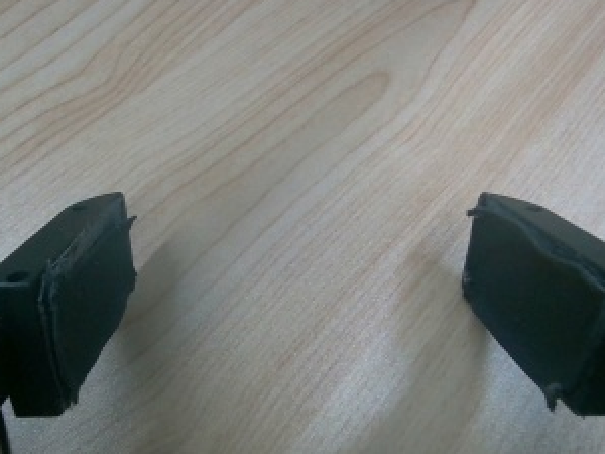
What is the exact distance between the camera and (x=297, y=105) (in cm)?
14.0

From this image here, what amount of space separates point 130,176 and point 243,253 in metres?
0.041

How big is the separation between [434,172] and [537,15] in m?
0.071

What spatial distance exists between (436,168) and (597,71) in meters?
0.065

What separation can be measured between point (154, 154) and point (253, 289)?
0.168 ft

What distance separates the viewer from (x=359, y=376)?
116 millimetres

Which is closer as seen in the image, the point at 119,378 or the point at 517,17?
the point at 119,378

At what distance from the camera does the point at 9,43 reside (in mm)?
137

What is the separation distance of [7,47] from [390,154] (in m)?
0.129

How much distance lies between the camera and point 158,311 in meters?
0.116

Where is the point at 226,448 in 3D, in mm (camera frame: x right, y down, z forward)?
(-19, 56, 108)

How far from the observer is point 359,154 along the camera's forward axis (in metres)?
0.134

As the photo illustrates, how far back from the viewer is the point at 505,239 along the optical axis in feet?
0.304

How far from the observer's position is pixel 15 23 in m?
0.139

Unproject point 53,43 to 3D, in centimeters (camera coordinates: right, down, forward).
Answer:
(-8.4, -6.2, 14.1)

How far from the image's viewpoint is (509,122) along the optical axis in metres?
0.143

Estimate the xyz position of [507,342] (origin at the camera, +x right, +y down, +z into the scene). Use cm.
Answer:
(4.2, 2.4, 9.4)

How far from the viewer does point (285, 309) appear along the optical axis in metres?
0.119

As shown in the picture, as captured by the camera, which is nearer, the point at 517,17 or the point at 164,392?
the point at 164,392

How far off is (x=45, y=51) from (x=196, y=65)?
51 mm
